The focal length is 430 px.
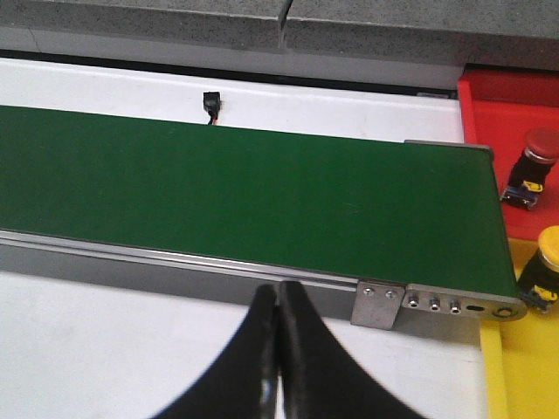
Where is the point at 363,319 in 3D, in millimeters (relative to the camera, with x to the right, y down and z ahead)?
(70, 96, 346)

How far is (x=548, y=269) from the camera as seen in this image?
0.320 m

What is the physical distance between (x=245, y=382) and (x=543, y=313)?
36.8 cm

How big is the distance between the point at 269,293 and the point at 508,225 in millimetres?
380

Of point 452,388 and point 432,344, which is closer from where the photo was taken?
point 452,388

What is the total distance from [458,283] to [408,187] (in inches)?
3.64

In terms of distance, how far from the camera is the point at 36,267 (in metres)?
0.386

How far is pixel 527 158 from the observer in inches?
15.34

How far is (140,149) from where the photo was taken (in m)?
0.403

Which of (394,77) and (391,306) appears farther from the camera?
(394,77)

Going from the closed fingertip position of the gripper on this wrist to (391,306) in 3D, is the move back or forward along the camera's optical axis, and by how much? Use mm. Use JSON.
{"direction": "forward", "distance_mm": 207}

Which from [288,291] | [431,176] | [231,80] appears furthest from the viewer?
[231,80]

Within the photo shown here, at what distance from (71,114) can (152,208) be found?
16.3 centimetres

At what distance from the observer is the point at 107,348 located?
35.4cm

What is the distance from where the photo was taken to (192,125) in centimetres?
42.3

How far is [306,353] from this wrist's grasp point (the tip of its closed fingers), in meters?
0.038

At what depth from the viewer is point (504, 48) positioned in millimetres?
475

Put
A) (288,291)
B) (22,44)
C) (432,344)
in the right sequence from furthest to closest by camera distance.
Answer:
(22,44) → (432,344) → (288,291)

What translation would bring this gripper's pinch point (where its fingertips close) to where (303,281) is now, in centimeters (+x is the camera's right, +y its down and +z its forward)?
(1.7, 3.0, 20.6)

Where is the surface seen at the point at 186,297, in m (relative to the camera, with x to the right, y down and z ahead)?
(-0.080, 0.086, 0.380)

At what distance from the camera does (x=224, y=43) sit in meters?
0.539

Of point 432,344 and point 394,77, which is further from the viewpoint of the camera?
point 394,77

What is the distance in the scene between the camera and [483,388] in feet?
1.050

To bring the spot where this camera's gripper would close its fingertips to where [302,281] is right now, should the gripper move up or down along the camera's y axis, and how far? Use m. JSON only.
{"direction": "down", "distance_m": 0.030}

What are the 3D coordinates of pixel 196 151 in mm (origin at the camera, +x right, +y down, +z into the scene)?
(-75, -44, 399)

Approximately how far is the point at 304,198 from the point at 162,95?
11.92 inches

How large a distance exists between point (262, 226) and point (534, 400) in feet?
0.774
